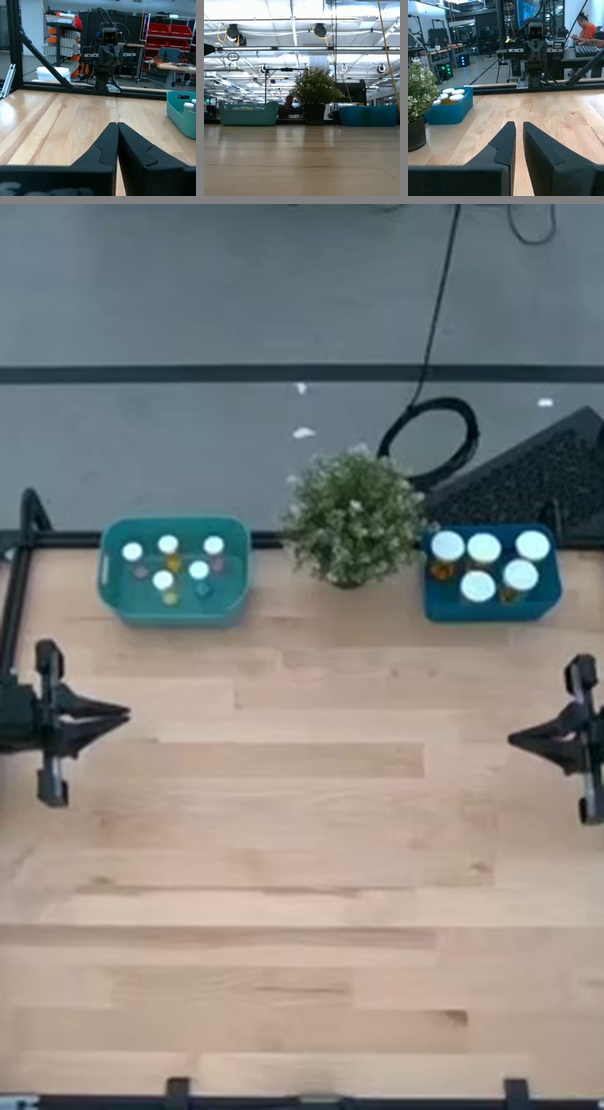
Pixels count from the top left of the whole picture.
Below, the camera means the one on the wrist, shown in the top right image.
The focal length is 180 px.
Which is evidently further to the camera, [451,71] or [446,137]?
[451,71]

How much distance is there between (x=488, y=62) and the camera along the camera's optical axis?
4.634 m

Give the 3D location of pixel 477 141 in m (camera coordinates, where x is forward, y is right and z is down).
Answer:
(0.435, -0.071, 0.108)

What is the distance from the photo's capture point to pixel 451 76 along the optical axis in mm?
4621

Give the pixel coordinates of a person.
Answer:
(587, 33)

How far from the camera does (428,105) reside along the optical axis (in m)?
0.383

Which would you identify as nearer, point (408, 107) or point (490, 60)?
point (408, 107)

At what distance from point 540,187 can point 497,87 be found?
2.494 feet

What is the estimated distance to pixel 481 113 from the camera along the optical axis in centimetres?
59.6

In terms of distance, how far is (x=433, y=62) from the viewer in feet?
14.598

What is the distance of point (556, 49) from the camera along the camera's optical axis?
0.565m

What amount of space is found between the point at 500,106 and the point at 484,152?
22.30 inches

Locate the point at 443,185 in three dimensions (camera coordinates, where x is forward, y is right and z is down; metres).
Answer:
(0.036, -0.013, 0.018)

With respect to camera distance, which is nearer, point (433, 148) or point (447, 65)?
point (433, 148)

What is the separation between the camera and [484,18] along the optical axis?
4313 mm

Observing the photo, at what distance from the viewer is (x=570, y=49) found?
130.2 centimetres

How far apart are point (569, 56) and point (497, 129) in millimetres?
833

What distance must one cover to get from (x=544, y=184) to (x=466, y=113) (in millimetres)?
550
